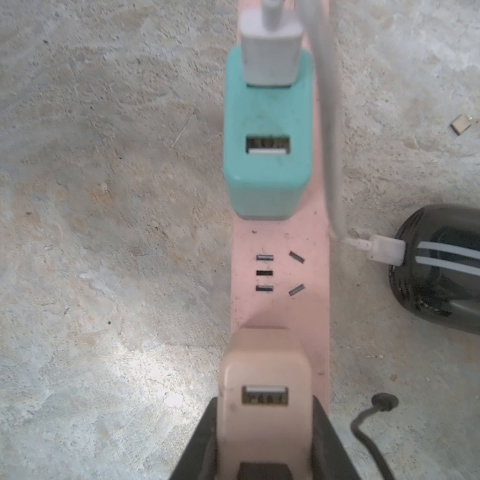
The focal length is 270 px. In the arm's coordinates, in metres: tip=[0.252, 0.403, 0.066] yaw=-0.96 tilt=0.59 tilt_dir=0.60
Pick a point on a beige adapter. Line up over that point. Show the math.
Beige adapter: at (283, 434)
Going straight down, the gripper lands at: (263, 408)
Gap right in the picture ≈ 0.005 m
Gap up in the picture ≈ 0.004 m
Picture right, in the arm's axes = (cos(yaw), sin(yaw)) = (cos(-0.96), sin(-0.96)) = (0.574, -0.819)
Picture up, in the arm's axes = (-sin(yaw), cos(yaw)) = (0.819, 0.574)
Move = gap right * picture right + gap up * picture up = 0.005 * (0.574, -0.819) + 0.004 * (0.819, 0.574) = (0.006, -0.002) m
Target = tip + move = (0.252, 0.403) + (0.006, -0.002) = (0.258, 0.401) m
Distance to move = sqrt(0.006^2 + (-0.002)^2) = 0.006 m
Lined up before the move (within 0.02 m)? 0.006 < 0.02, so yes
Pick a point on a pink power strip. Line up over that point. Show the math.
Pink power strip: at (293, 241)
Going straight down, the gripper lands at: (263, 408)
Gap right in the picture ≈ 0.012 m
Gap up in the picture ≈ 0.057 m
Picture right, in the arm's axes = (cos(yaw), sin(yaw)) = (cos(-0.96), sin(-0.96)) = (0.574, -0.819)
Picture up, in the arm's axes = (-sin(yaw), cos(yaw)) = (0.819, 0.574)
Move = gap right * picture right + gap up * picture up = 0.012 * (0.574, -0.819) + 0.057 * (0.819, 0.574) = (0.054, 0.023) m
Target = tip + move = (0.252, 0.403) + (0.054, 0.023) = (0.306, 0.426) m
Distance to move = sqrt(0.054^2 + 0.023^2) = 0.059 m
Lined up before the move (within 0.02 m)? 0.059 >= 0.02, so no
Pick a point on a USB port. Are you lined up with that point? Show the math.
USB port: at (261, 145)
Going straight down, the gripper lands at: (263, 408)
Gap right in the picture ≈ -0.002 m
Gap up in the picture ≈ 0.078 m
Picture right, in the arm's axes = (cos(yaw), sin(yaw)) = (cos(-0.96), sin(-0.96)) = (0.574, -0.819)
Picture up, in the arm's axes = (-sin(yaw), cos(yaw)) = (0.819, 0.574)
Move = gap right * picture right + gap up * picture up = -0.002 * (0.574, -0.819) + 0.078 * (0.819, 0.574) = (0.063, 0.046) m
Target = tip + move = (0.252, 0.403) + (0.063, 0.046) = (0.315, 0.449) m
Distance to move = sqrt(0.063^2 + 0.046^2) = 0.078 m
Lined up (within 0.02 m)? 0.078 >= 0.02, so no
